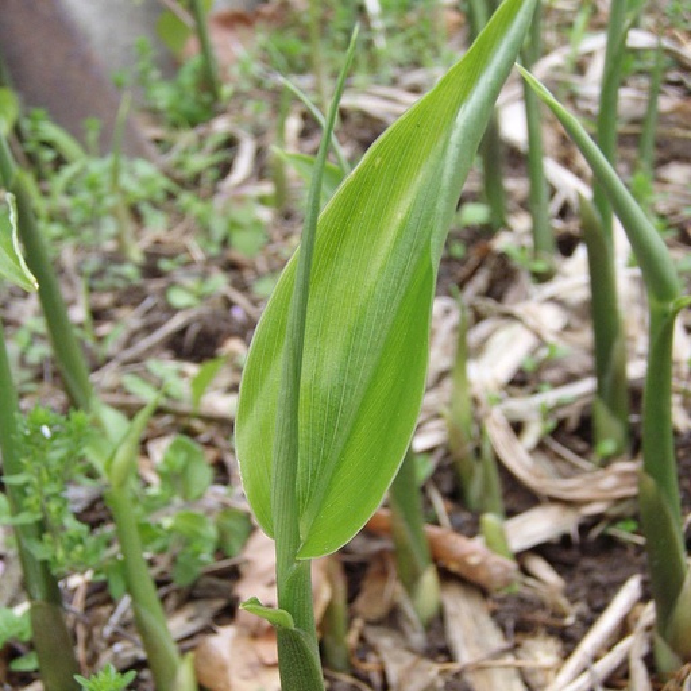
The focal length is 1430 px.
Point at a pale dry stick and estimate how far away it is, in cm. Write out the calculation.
Pixel: (458, 554)
Edges: (373, 516), (516, 579)
Size in pixels = sqrt((516 - 373)^2 + (579 - 516)^2) = 156 px
True size: about 7.0 cm
Depth = focal length * true size / size in pixels = 1430 * 7.0 / 156 = 64.2 cm
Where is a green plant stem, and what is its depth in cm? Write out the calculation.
Pixel: (605, 339)
Edges: (589, 201), (616, 452)
Size in pixels = sqrt((616 - 589)^2 + (452 - 201)^2) = 252 px
True size: about 11.5 cm
Depth = focal length * true size / size in pixels = 1430 * 11.5 / 252 = 65.3 cm
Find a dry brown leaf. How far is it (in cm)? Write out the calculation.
Pixel: (559, 486)
Edges: (491, 443), (634, 495)
Size in pixels = sqrt((634 - 491)^2 + (495 - 443)^2) = 152 px
True size: about 7.2 cm
Depth = focal length * true size / size in pixels = 1430 * 7.2 / 152 = 67.7 cm
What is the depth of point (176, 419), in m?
0.77
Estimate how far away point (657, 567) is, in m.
0.56
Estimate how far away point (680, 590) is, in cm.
56.1
